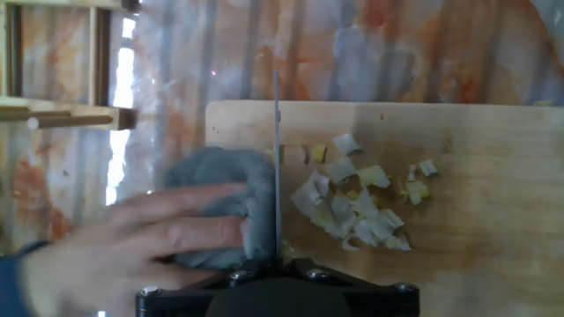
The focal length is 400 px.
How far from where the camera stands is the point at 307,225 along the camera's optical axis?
1.144 ft

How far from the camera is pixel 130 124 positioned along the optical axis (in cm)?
38.5

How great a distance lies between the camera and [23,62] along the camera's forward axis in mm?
397

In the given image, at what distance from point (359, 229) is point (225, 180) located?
152 millimetres

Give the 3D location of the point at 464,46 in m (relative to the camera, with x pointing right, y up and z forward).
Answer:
(0.146, 0.088, 0.325)

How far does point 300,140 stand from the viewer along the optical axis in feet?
1.116

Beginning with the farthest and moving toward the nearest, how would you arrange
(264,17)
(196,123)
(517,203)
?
(196,123) > (264,17) > (517,203)

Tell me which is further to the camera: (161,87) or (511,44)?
(161,87)

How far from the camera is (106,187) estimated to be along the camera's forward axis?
0.399 meters

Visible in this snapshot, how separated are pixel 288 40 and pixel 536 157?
0.221m

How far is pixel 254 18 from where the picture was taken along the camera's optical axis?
352 mm

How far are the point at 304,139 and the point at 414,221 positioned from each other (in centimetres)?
11.4

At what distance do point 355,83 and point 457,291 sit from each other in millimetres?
194

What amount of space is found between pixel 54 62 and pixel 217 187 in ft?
0.889

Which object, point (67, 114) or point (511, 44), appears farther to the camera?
point (67, 114)

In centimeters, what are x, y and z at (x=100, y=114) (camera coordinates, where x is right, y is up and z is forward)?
(-17.2, 3.7, 37.4)

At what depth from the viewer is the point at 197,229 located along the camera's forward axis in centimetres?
21.8

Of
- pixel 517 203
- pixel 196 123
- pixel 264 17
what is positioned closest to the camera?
pixel 517 203

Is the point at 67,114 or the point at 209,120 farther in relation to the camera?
the point at 67,114

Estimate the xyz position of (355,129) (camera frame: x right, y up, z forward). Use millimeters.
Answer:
(59, 22, 331)

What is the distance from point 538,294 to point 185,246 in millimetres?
287

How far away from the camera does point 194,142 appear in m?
0.376

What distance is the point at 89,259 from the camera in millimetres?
222
